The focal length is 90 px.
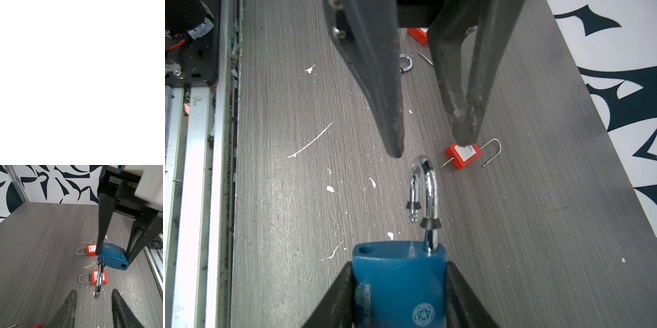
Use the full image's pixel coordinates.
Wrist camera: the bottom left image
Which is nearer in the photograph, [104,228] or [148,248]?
[104,228]

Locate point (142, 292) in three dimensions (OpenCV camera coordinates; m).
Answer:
(0.183, 0.128, 0.254)

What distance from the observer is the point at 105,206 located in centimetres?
10.3

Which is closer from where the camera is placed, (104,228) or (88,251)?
(104,228)

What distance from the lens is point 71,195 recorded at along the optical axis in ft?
2.138

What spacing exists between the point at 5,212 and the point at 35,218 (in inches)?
7.92

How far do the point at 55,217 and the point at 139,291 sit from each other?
0.515 metres

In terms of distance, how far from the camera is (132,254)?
0.119m

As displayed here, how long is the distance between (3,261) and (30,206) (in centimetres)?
40.0

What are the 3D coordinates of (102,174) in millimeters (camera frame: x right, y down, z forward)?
(24, -77, 99)

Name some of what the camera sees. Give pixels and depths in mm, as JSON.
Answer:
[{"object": "small red plastic padlock", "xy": [90, 251], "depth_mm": 341}, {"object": "small loose key", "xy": [90, 265], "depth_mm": 325}]

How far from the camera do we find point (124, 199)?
0.097 meters

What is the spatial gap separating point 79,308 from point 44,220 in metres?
0.442

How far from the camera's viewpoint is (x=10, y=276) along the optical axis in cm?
33.7

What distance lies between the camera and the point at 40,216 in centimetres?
55.7

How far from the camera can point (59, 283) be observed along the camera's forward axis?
302 millimetres

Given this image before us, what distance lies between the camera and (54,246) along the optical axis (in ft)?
1.314

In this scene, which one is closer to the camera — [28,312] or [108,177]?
[108,177]
